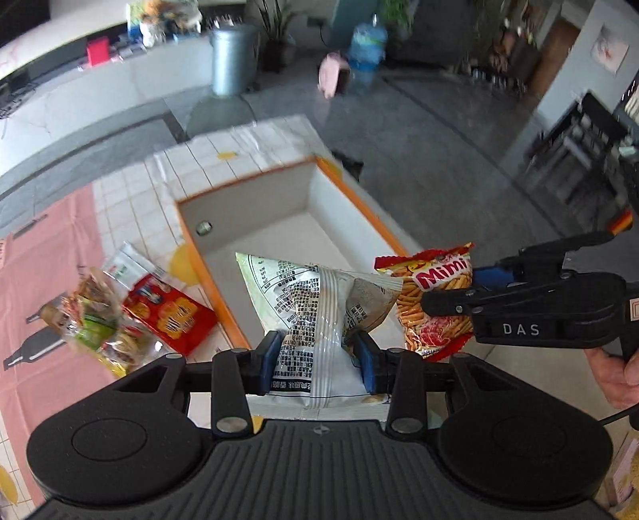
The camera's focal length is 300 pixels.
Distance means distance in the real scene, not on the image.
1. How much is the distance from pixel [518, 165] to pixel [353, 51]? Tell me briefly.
The estimated distance from pixel [353, 51] to pixel [518, 165] is 152.0 centimeters.
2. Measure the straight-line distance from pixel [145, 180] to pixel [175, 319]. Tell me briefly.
distance from pixel [145, 180] to pixel [175, 319] is roughly 29.3 centimeters
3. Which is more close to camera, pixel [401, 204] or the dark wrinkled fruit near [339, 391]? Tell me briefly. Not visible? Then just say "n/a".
n/a
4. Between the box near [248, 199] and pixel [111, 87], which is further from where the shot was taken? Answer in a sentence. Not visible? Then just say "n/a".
Looking at pixel [111, 87] and the box near [248, 199], the one further back is pixel [111, 87].
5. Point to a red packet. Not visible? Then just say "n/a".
[170, 315]
